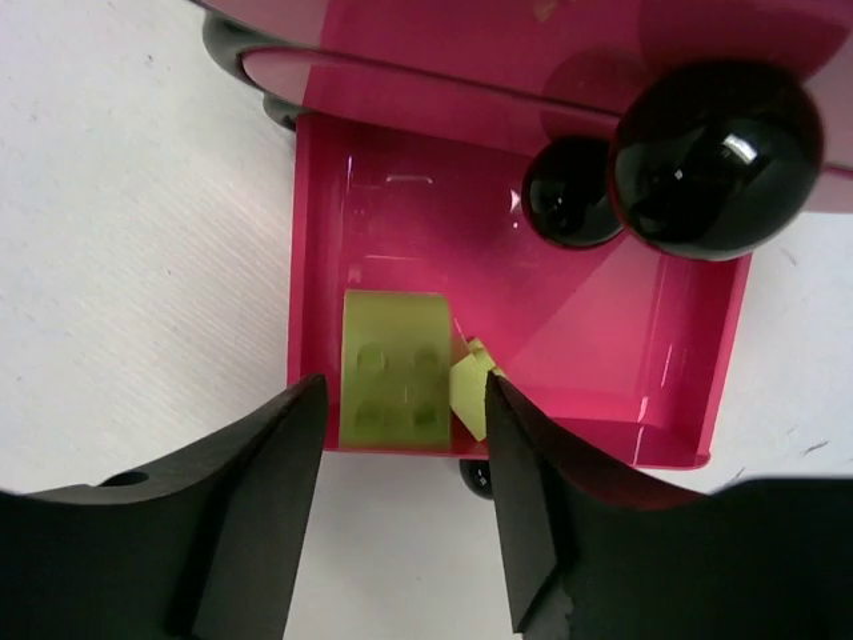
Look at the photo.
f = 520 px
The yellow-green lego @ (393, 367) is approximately 0.04 metres in width.
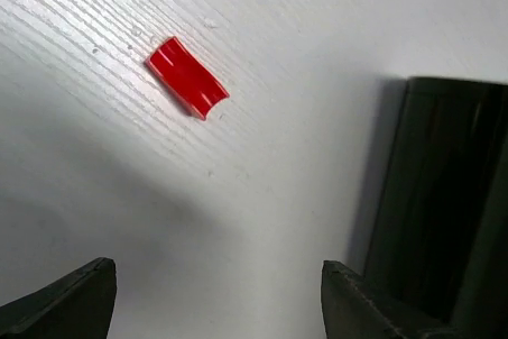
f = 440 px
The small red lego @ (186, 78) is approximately 0.02 metres in width.
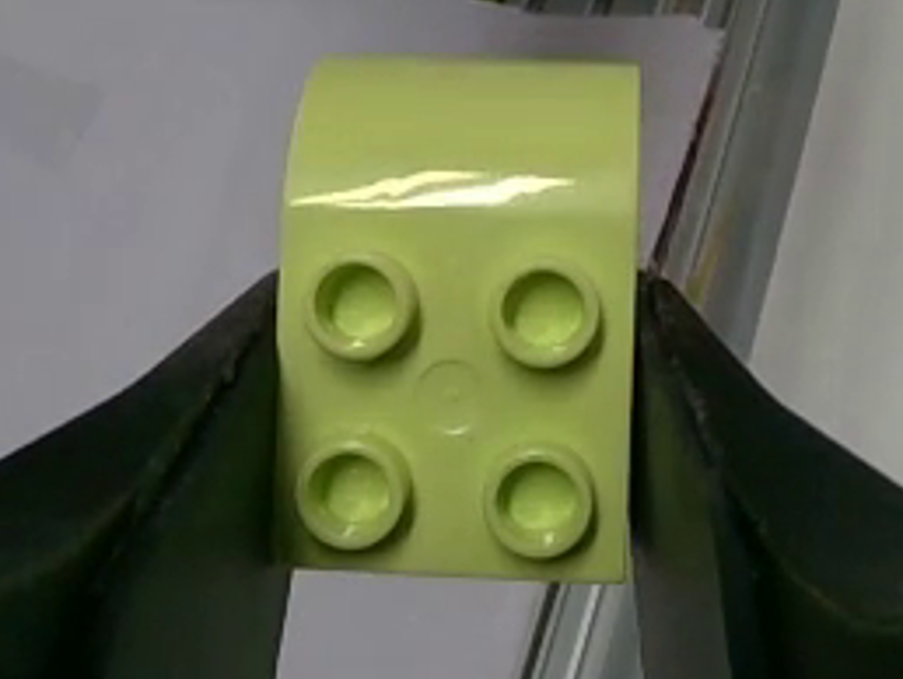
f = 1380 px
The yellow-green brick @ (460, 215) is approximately 0.03 metres in width.
